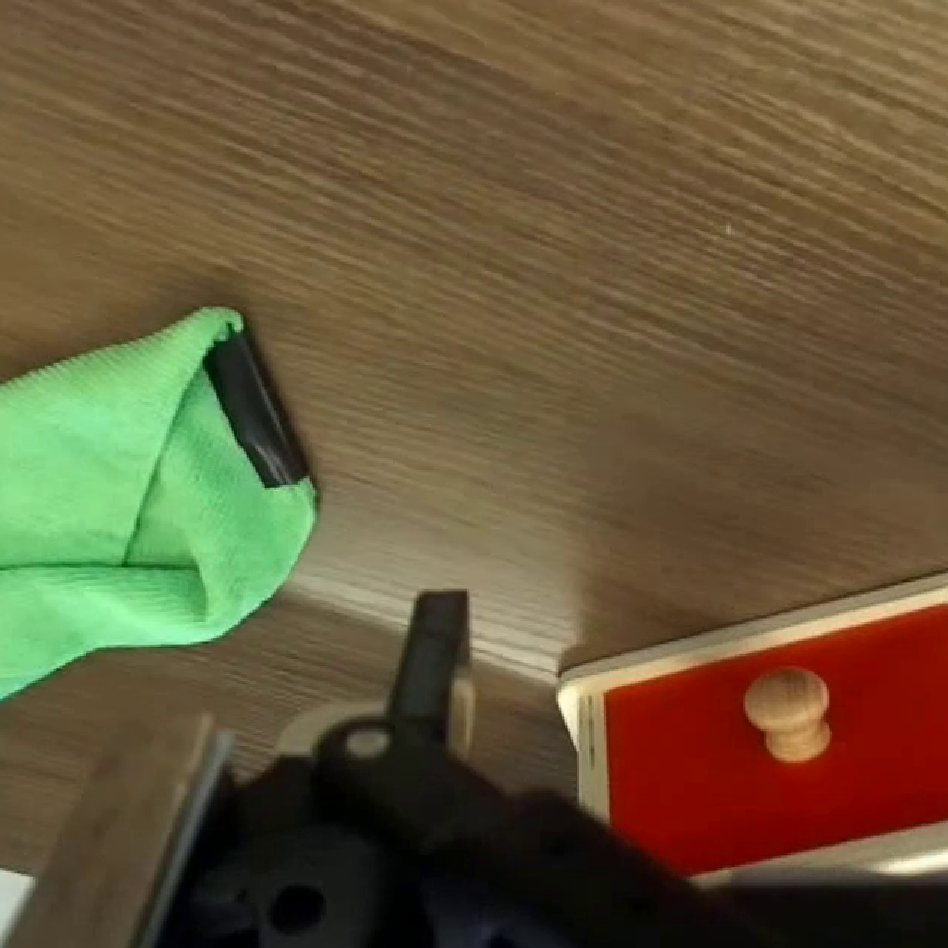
Prompt: 1 cm: is the round wooden knob wider than that? (yes/no)
Response: yes

Prompt: i need the depth for the round wooden knob
A rough figure will do.
Response: 30 cm

